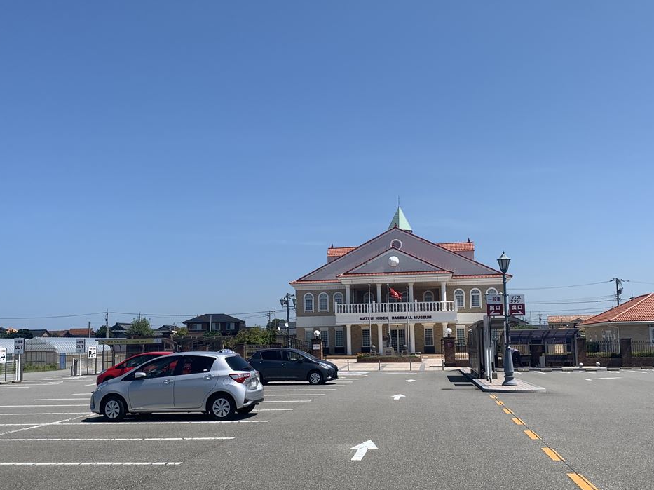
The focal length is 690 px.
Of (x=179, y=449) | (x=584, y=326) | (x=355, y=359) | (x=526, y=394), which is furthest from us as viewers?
(x=584, y=326)

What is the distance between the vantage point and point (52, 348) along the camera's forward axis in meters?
69.3

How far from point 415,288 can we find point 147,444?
173 feet

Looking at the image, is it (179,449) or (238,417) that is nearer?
(179,449)

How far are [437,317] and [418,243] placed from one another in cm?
1017

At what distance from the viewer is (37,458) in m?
11.0

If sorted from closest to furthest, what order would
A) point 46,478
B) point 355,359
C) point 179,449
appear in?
point 46,478 < point 179,449 < point 355,359

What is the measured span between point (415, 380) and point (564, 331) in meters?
14.9

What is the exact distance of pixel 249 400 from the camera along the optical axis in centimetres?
1573

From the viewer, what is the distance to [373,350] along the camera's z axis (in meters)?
58.7

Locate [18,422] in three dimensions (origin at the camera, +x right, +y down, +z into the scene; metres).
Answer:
(-7.50, 4.32, 16.27)

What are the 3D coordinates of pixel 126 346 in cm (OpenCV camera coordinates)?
(-1308, 665, 4409)

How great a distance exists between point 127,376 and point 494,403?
33.2 feet

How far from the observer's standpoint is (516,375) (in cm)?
3389

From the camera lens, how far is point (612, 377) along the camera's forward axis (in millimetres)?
32285

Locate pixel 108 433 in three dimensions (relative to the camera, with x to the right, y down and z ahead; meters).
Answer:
(-4.50, 3.89, 13.81)

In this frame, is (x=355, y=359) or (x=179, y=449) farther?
(x=355, y=359)

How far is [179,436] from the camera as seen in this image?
13169 millimetres

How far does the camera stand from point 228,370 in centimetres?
1551

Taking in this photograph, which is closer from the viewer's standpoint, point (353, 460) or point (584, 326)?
point (353, 460)

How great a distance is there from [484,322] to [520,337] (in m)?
15.7

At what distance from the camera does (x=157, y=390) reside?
1541 centimetres

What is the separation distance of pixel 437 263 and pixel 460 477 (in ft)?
189
